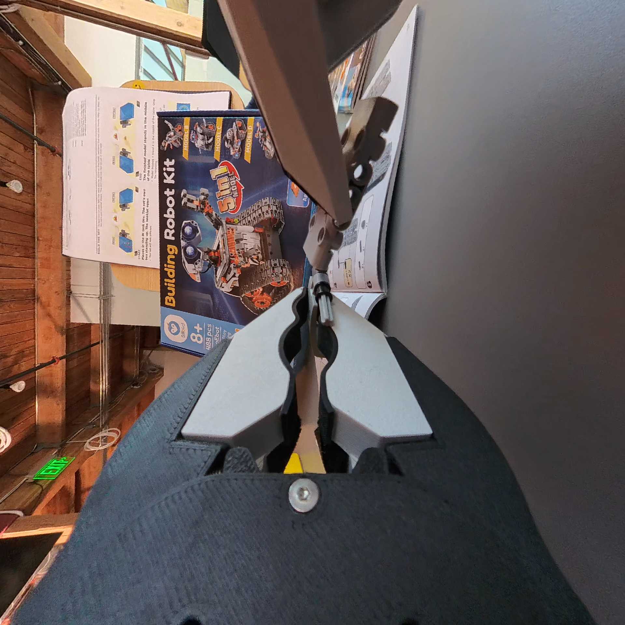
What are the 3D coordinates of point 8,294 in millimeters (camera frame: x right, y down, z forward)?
(-3448, -201, 2978)

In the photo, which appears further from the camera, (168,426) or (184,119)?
(184,119)

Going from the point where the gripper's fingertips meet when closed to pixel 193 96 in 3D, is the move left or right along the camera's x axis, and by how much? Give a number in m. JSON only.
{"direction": "left", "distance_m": 0.188}

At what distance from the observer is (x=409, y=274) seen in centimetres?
15.6

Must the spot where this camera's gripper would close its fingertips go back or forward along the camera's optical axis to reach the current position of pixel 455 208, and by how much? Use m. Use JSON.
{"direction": "back", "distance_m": 0.029}

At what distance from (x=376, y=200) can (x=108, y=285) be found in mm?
4969

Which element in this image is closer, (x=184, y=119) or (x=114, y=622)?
(x=114, y=622)

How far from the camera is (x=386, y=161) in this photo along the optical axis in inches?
7.25

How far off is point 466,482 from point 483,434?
14mm

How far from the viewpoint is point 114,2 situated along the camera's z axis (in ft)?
7.083

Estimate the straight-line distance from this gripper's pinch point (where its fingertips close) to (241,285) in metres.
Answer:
0.216

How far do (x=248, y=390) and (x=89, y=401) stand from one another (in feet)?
20.526

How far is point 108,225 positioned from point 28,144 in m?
4.378

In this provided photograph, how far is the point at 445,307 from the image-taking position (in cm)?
12.6

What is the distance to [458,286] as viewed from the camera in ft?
0.391

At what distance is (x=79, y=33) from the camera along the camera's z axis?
10.350 feet

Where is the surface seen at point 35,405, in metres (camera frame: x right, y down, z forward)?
(-3.659, 1.231, 3.461)

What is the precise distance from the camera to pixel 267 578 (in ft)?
0.134

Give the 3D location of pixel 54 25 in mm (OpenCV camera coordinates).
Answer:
(-2927, -3248, 2972)

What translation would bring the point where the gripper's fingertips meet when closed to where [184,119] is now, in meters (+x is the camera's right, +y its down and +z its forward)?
(-0.159, -0.225, 0.173)

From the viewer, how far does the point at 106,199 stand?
453 millimetres

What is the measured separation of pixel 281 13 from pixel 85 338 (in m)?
5.822

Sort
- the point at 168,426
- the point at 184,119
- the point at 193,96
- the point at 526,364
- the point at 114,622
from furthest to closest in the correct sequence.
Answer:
the point at 193,96, the point at 184,119, the point at 526,364, the point at 168,426, the point at 114,622

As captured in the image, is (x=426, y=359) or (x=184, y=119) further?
(x=184, y=119)

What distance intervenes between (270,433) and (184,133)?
394mm

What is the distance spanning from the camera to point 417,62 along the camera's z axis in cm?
16.4

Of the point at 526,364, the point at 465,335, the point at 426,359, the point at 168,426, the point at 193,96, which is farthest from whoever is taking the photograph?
the point at 193,96
